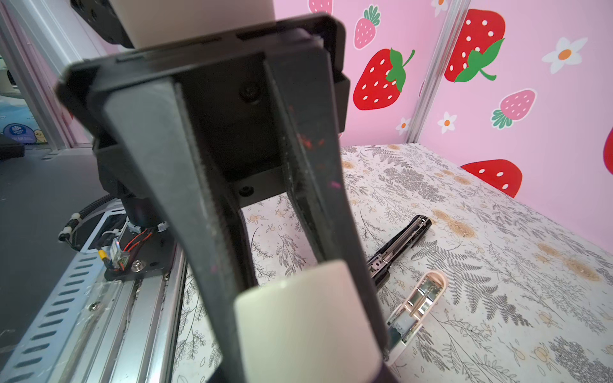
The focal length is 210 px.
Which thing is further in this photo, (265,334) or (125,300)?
(125,300)

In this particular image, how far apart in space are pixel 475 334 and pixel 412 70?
69.8 cm

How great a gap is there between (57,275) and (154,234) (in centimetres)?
10.3

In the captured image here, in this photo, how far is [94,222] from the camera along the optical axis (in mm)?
328

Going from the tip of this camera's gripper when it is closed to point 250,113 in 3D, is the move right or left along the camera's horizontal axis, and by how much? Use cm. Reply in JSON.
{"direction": "left", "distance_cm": 1.9}

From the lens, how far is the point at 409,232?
343 mm

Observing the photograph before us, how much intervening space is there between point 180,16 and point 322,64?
54 mm

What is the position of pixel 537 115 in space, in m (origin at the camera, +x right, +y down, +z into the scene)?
(0.545, -0.153, 0.498)

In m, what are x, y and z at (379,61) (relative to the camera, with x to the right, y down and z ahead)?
(0.231, -0.350, 0.646)

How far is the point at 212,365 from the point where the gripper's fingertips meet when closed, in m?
0.179

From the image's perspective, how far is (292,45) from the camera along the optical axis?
0.225 feet

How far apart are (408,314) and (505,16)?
0.728m

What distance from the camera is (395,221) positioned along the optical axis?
15.97 inches

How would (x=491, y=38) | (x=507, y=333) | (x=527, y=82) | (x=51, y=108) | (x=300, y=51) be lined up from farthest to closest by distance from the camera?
1. (x=491, y=38)
2. (x=527, y=82)
3. (x=51, y=108)
4. (x=507, y=333)
5. (x=300, y=51)

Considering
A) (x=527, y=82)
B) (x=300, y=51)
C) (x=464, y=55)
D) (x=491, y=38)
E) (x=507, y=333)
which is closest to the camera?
(x=300, y=51)

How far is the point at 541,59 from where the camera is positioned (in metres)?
0.486

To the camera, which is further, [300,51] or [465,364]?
[465,364]

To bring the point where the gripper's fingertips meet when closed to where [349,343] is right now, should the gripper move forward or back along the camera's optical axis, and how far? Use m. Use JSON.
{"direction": "back", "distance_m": 0.064}

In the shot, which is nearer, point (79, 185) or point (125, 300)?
point (125, 300)

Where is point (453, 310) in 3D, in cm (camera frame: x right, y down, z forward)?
(19.2, 14.9, 27.4)

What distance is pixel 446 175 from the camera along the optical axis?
1.907 ft

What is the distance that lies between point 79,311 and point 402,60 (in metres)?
0.859

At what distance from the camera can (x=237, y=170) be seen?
0.329ft

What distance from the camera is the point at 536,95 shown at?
497 mm

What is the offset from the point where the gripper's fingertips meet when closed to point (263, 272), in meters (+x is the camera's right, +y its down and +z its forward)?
(-0.052, 0.059, 0.198)

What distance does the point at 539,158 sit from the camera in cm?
49.9

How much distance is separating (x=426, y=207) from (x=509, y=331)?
23.1cm
